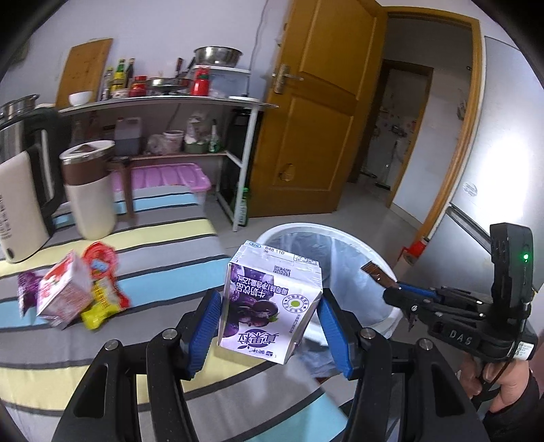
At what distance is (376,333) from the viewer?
0.242 ft

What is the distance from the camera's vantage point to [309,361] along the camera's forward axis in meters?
0.222

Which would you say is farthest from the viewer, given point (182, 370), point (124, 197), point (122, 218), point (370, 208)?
point (370, 208)

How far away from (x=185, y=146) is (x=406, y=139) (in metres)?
3.499

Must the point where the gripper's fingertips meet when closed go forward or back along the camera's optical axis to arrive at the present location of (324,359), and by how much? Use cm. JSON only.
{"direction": "forward", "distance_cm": 8.9}

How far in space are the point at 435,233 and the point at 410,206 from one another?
188.2 centimetres

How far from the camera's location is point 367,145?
101.82 inches

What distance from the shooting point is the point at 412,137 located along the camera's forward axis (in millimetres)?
1786

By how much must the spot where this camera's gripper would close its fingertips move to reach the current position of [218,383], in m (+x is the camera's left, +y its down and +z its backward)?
(0.044, 0.091, -0.014)

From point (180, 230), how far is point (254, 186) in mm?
986

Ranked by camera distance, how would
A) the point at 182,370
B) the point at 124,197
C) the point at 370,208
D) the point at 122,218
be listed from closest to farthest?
1. the point at 182,370
2. the point at 124,197
3. the point at 122,218
4. the point at 370,208

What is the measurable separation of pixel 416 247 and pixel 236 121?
1.294 m

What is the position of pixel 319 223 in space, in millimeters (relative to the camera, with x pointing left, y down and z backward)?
(-375, -106, -1540)

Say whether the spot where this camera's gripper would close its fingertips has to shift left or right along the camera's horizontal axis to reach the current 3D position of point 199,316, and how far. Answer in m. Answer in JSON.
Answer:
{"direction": "left", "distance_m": 0.032}

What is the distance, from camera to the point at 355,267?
38.0cm

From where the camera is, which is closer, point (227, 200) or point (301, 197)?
point (227, 200)

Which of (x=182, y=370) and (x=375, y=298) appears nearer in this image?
(x=182, y=370)

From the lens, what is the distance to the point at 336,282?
1.325 ft

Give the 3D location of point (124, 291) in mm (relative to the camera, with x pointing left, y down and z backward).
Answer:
(166, 61, -192)

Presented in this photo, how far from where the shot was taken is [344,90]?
105.6 centimetres

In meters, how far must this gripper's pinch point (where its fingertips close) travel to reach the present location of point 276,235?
0.224

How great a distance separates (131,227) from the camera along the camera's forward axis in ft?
0.927

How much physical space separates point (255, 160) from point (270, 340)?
114.8cm

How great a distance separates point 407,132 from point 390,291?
381.8 centimetres

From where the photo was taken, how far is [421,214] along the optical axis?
1959 millimetres

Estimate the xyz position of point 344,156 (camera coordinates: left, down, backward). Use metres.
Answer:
(-0.559, -0.604, -1.411)

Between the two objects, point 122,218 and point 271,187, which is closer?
point 122,218
